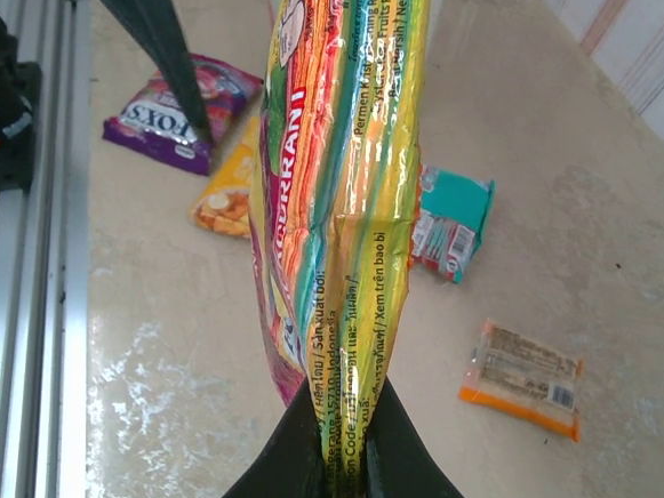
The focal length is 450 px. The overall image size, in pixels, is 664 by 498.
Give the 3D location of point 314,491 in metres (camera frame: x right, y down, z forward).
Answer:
(-0.002, 0.032, 0.059)

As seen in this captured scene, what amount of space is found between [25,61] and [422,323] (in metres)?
0.59

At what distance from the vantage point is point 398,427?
66 mm

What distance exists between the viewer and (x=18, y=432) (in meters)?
0.36

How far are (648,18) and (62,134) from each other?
0.74 metres

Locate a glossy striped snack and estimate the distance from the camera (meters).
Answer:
[343,176], 0.067 meters

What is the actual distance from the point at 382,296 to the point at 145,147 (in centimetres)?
50.5

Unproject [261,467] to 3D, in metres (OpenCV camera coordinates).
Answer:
(-0.009, 0.028, 0.058)

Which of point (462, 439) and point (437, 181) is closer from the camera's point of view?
point (462, 439)

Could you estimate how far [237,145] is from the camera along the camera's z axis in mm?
504

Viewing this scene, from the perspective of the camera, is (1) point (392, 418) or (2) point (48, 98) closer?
(1) point (392, 418)

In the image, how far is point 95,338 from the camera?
1.327ft

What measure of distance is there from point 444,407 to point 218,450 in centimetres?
19.2

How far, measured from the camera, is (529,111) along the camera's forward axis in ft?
1.93

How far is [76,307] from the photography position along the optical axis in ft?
1.38

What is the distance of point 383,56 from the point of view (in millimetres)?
66

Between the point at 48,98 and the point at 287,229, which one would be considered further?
the point at 48,98

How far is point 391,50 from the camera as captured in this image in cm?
6.6
